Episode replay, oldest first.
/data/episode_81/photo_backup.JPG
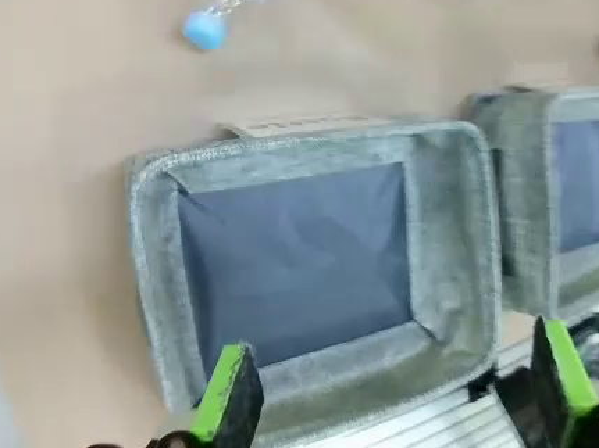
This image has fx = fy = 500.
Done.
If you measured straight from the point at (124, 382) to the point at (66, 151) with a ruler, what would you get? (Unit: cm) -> Around 19.0 cm.
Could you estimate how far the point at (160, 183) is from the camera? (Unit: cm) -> 33.0 cm from the camera.
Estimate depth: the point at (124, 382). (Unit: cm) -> The depth is 38.4 cm.
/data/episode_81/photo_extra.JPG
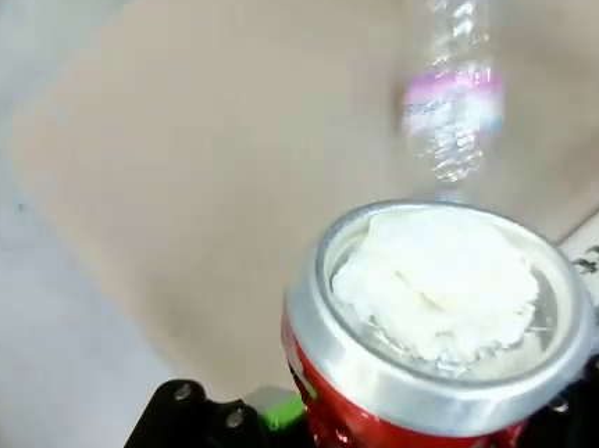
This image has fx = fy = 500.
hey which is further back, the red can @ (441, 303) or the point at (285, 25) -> The point at (285, 25), it's more distant.
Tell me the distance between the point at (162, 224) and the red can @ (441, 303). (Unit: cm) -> Approximately 27.0 cm.
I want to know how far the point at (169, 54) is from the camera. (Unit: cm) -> It's about 31.9 cm away.
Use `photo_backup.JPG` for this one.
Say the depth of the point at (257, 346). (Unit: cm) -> It's roughly 41.8 cm from the lens.
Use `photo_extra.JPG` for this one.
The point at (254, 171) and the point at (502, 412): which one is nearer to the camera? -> That would be the point at (502, 412).
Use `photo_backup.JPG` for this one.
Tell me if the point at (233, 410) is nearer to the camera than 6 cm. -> No.
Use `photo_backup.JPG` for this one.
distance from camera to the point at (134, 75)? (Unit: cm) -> Approximately 36.4 cm.
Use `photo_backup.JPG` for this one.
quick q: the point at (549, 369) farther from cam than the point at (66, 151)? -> No.
